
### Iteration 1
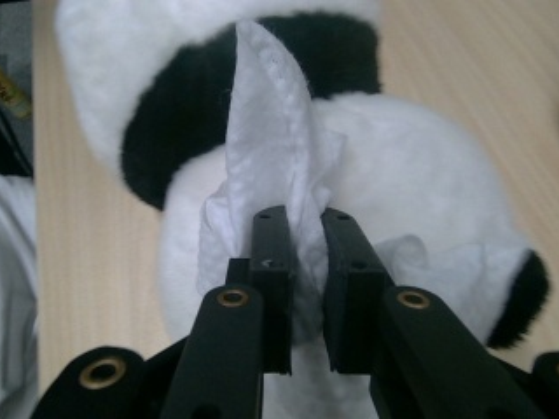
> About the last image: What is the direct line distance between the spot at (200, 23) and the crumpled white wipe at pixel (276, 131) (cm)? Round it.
8 cm.
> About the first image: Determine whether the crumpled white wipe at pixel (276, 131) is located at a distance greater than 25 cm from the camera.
No.

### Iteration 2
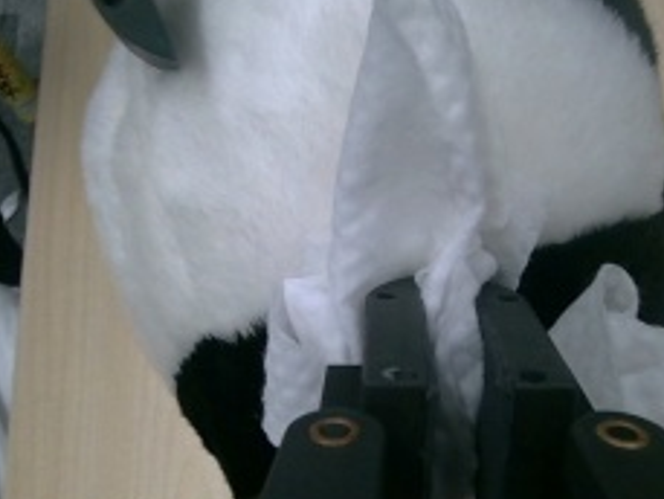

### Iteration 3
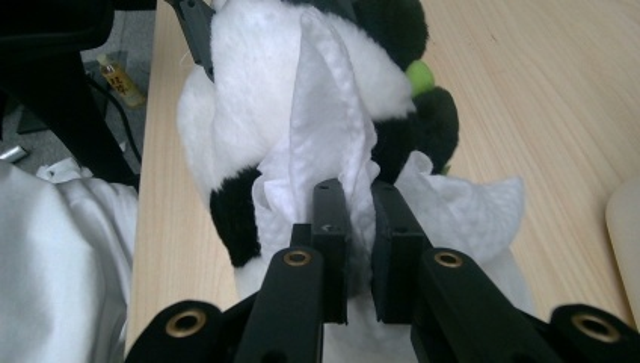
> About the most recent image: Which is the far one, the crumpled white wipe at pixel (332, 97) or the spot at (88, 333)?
The spot at (88, 333).
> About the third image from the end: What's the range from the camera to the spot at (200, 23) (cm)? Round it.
15 cm.
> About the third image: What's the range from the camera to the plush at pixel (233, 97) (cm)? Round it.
13 cm.
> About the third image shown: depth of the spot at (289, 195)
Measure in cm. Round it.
10 cm.
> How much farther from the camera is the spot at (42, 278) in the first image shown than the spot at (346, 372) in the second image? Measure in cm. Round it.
13 cm.
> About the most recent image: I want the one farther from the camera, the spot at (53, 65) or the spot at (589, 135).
The spot at (53, 65).
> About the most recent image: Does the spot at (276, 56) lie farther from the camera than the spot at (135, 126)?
No.
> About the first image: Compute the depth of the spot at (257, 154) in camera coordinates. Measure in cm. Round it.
10 cm.
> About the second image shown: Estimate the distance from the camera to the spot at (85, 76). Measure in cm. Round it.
32 cm.
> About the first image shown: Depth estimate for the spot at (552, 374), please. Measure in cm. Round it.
5 cm.
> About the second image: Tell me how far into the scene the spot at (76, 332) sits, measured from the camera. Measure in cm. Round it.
25 cm.
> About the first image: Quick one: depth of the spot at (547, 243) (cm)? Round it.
21 cm.
